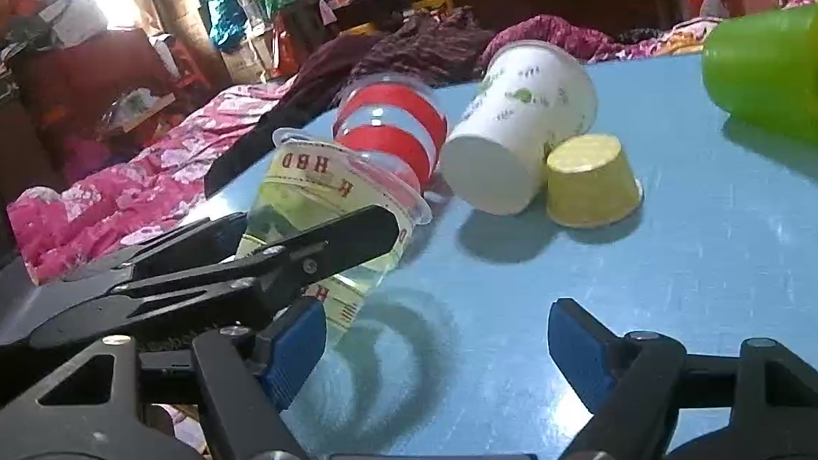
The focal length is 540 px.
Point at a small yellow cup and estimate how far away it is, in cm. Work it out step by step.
Location: (591, 179)
Endpoints: (581, 135), (599, 227)
Apparent size = √((599 - 581)² + (227 - 135)²) = 94 px
Real size ≈ 4.5 cm
Distance from the camera = focal length · real size / apparent size = 540 · 4.5 / 94 = 25.9 cm
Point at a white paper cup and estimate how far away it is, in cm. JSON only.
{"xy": [516, 133], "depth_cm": 25.1}
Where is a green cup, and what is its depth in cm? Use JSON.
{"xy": [783, 75], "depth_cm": 21.7}
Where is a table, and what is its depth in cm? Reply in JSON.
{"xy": [768, 262], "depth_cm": 17.7}
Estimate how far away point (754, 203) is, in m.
0.21
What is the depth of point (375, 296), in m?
0.25
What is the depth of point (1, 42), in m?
2.25
